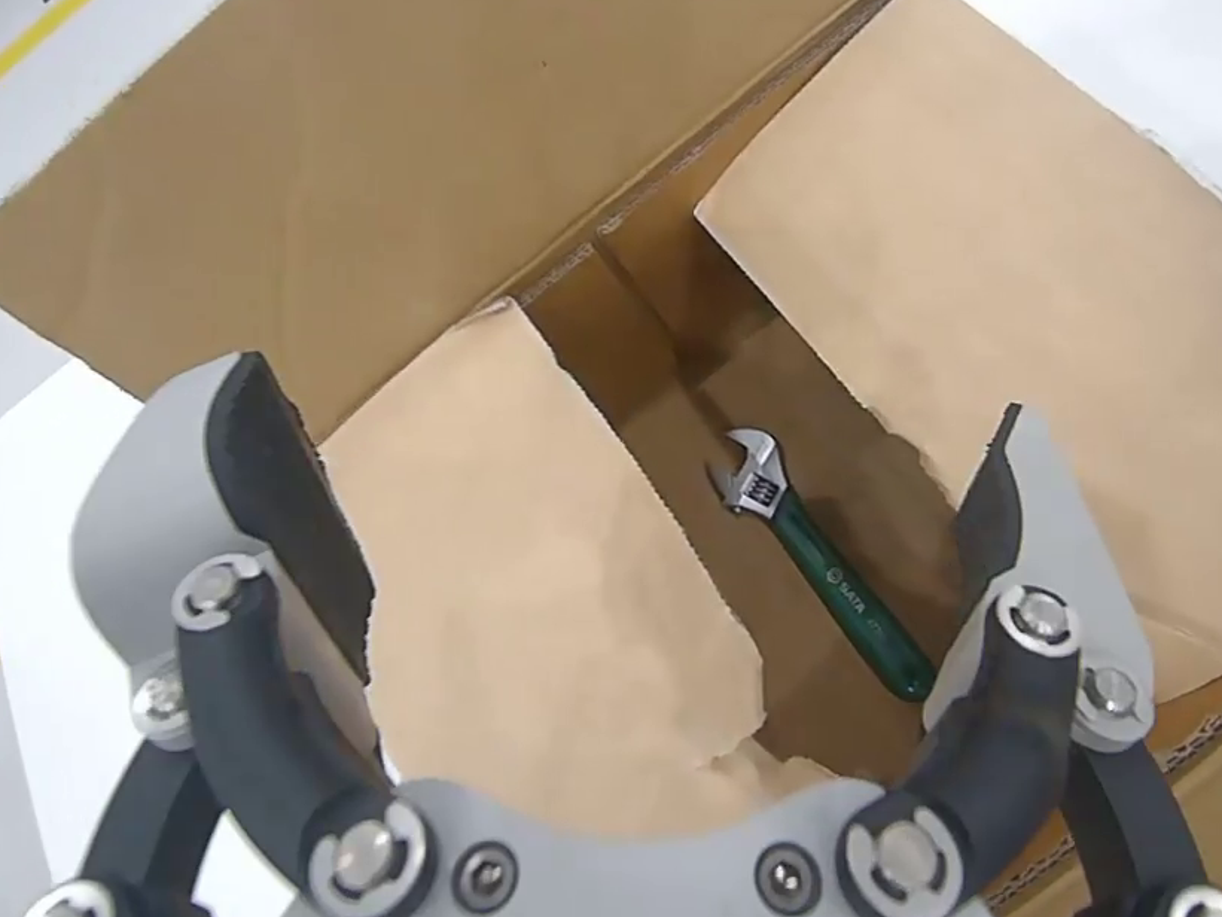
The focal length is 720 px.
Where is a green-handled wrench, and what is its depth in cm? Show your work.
Location: (822, 569)
Opposite edges: (741, 459), (909, 700)
Span in the image = sqrt((909 - 741)^2 + (700 - 459)^2) = 294 px
True span ≈ 13.6 cm
Depth = focal length * true span / span in the image = 720 * 13.6 / 294 = 33.3 cm
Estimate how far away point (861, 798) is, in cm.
6.3
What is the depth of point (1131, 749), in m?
0.078
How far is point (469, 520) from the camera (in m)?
0.233
